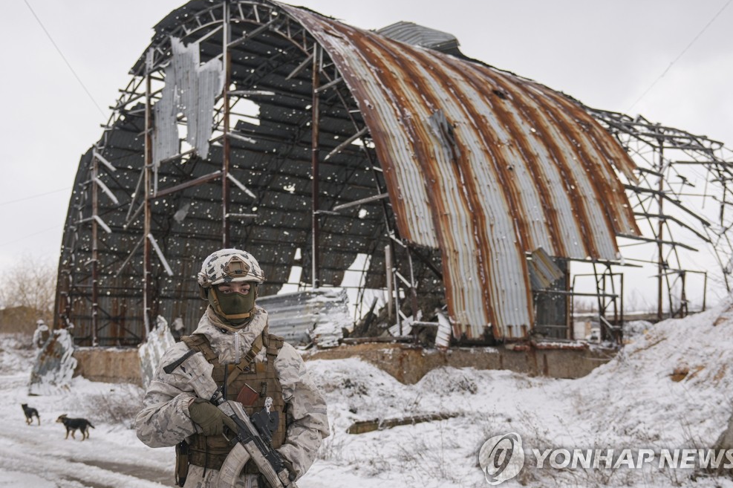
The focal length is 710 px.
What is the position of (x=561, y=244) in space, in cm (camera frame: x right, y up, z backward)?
(435, 0, -1586)

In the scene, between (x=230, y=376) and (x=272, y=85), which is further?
(x=272, y=85)

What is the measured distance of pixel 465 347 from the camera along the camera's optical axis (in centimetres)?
1487

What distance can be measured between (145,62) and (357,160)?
8.33 metres

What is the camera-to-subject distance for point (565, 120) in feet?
66.2

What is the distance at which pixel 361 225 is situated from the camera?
1129 inches

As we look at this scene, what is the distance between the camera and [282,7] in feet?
56.0

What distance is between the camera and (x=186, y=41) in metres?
20.7

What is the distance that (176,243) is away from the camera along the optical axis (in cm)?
2575

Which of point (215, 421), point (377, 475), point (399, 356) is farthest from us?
point (399, 356)

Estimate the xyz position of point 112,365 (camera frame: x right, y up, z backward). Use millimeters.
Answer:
(-7502, -3598, -21072)

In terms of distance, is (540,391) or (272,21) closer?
(540,391)

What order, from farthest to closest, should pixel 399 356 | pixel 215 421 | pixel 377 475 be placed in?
pixel 399 356 > pixel 377 475 > pixel 215 421

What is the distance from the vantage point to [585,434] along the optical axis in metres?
9.89

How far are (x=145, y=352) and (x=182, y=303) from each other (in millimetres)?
8822

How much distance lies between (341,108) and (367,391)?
40.7ft

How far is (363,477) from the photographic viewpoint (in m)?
8.25

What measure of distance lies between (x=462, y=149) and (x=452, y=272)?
11.1ft

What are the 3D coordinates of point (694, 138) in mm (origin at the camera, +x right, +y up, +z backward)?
(9998, 3219, -21719)

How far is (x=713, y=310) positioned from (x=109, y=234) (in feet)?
64.7

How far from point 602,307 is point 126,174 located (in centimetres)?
1638

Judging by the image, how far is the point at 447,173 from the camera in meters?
15.1

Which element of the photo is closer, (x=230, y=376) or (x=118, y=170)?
(x=230, y=376)
